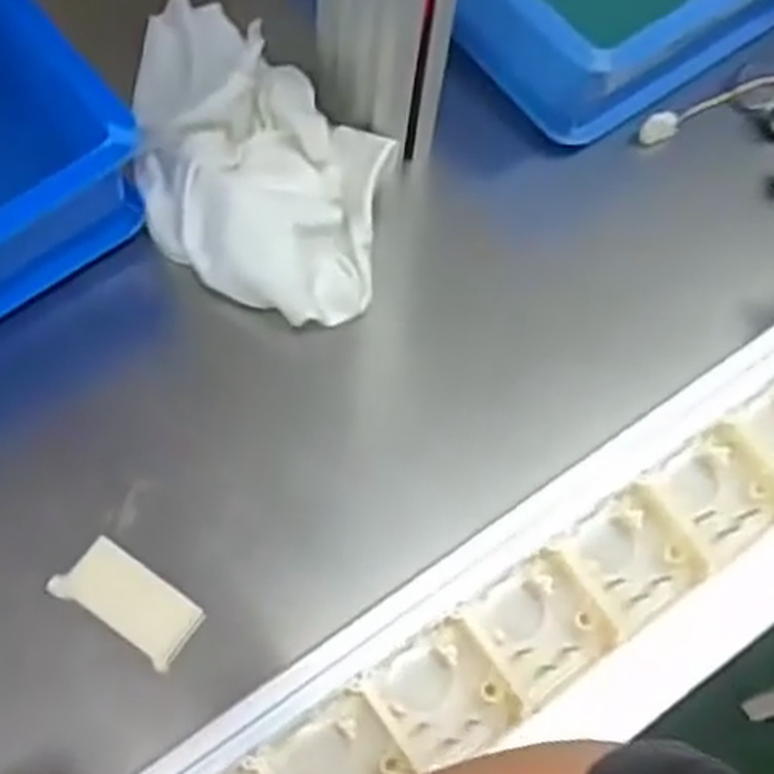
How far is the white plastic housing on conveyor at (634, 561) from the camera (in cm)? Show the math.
Endpoints: (598, 510), (670, 605)
Real size ≈ 5.1 cm
Size in the image = √((670 - 598)² + (605 - 510)²) = 119 px
Focal length ≈ 1010 px
Distance = focal length · real size / size in the image = 1010 · 5.1 / 119 = 43.3 cm
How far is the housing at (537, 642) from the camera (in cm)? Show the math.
Endpoints: (494, 661), (589, 590)
Real size ≈ 4.9 cm
Size in the image = √((589 - 494)² + (661 - 590)²) = 119 px
Distance = focal length · real size / size in the image = 1010 · 4.9 / 119 = 41.6 cm
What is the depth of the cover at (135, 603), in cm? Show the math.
Endpoints: (52, 576), (171, 662)
Real size ≈ 7.9 cm
Size in the image = √((171 - 52)² + (662 - 576)²) = 147 px
Distance = focal length · real size / size in the image = 1010 · 7.9 / 147 = 54.3 cm
